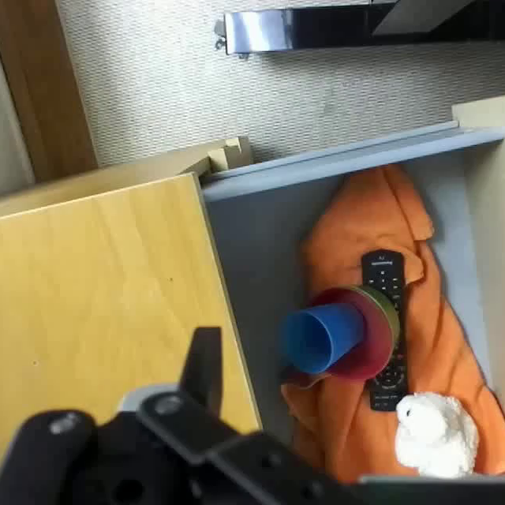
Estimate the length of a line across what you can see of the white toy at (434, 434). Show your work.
Real span: about 10.2 cm
Edge pixels: (395, 433), (478, 437)
Span in pixels = sqrt((478 - 395)^2 + (437 - 433)^2) = 83 px
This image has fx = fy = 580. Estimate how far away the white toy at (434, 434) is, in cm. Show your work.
Distance = focal length * real span / span in pixels = 580 * 10.2 / 83 = 71.3 cm
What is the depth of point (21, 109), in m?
1.253
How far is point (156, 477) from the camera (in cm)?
11.4
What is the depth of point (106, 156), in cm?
127.1
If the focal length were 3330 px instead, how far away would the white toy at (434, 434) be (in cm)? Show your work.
Distance = focal length * real span / span in pixels = 3330 * 10.2 / 83 = 409.2 cm
